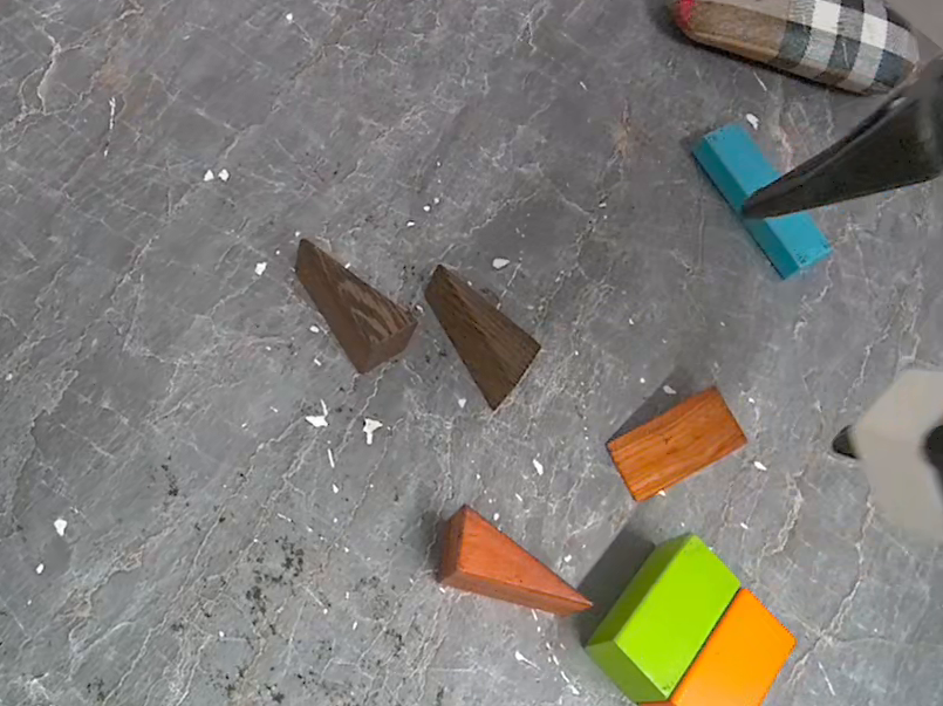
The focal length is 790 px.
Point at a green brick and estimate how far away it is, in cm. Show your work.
Pixel: (660, 624)
Edges: (618, 686), (709, 549)
Size in pixels = sqrt((709 - 618)**2 + (686 - 549)**2) = 164 px
Real size ~ 6.6 cm
Depth = focal length * real size / size in pixels = 790 * 6.6 / 164 = 31.8 cm
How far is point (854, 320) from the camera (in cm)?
44.2
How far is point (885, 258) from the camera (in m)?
0.47
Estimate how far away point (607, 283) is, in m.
0.41
